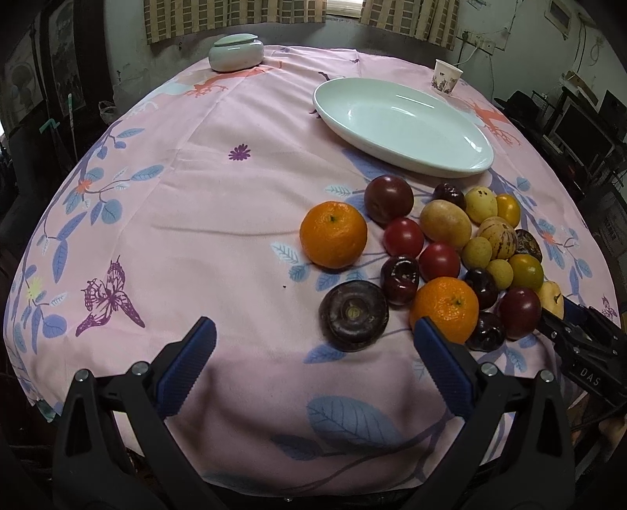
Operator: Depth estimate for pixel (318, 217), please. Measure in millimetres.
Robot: about 152 mm
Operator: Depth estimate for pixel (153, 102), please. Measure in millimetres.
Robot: about 319 mm
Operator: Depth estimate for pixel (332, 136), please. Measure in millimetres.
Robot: about 260 mm
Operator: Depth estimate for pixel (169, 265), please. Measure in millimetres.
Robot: about 156 mm
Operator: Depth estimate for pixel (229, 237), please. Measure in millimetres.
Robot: about 175 mm
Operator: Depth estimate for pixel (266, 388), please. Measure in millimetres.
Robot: about 111 mm
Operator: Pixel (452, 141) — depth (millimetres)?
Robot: about 285 mm
